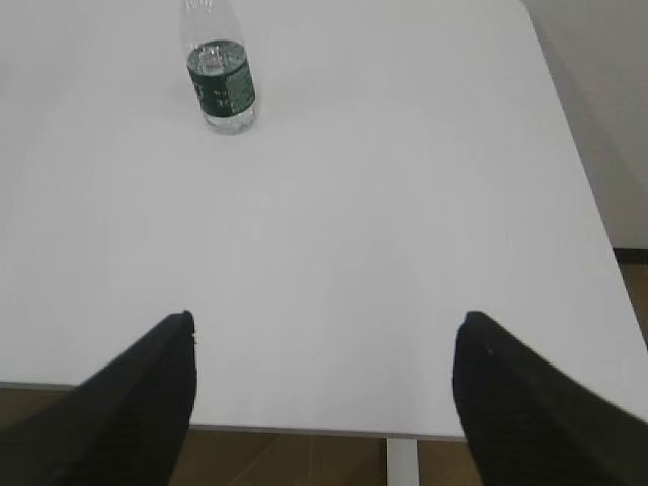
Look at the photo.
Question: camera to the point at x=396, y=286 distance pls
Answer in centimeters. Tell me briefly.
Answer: The camera is separated from the point at x=396, y=286 by 42.3cm.

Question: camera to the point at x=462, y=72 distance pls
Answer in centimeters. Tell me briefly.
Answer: The camera is separated from the point at x=462, y=72 by 58.8cm.

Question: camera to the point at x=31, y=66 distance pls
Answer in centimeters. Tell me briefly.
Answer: The camera is separated from the point at x=31, y=66 by 57.8cm.

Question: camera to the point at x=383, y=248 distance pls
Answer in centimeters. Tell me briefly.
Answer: The camera is separated from the point at x=383, y=248 by 44.5cm.

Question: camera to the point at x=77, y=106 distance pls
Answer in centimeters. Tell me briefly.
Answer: The camera is separated from the point at x=77, y=106 by 54.3cm.

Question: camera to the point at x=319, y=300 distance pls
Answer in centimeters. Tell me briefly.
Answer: The camera is separated from the point at x=319, y=300 by 41.4cm.

